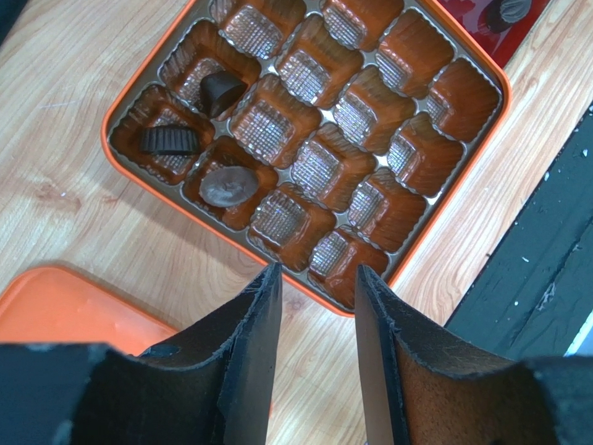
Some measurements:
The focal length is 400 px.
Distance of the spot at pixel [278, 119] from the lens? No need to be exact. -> 10 inches
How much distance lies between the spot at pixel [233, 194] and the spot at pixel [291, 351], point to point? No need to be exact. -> 5 inches
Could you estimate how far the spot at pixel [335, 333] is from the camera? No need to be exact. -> 12 inches
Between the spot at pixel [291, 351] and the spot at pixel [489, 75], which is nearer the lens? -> the spot at pixel [489, 75]
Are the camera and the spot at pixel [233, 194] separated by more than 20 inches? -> no
